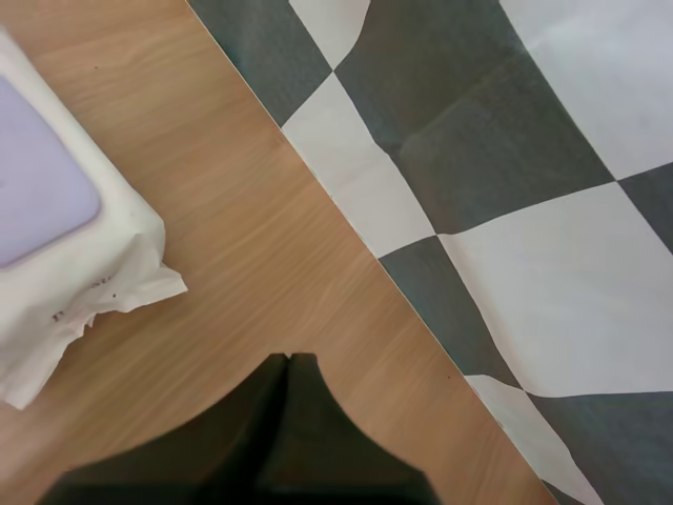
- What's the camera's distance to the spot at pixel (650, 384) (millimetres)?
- Around 265 mm
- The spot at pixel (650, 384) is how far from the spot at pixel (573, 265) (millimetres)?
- Around 102 mm
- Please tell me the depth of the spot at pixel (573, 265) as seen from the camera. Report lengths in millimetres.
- Around 247 mm
